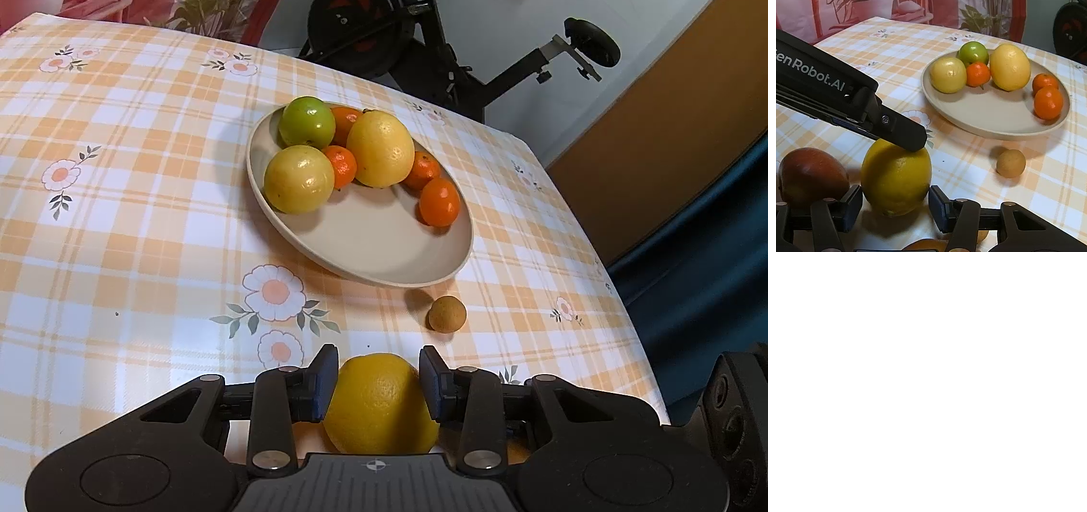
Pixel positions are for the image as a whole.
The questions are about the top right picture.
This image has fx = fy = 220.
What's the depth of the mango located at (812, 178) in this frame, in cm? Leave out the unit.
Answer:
13.1
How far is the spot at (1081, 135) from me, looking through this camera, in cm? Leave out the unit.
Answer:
22.3
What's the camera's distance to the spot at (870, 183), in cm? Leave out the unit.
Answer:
12.4
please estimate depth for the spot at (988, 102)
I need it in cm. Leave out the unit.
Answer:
26.3
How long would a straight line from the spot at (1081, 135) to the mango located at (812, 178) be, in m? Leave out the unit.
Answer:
0.285
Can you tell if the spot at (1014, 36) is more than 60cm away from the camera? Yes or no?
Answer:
yes
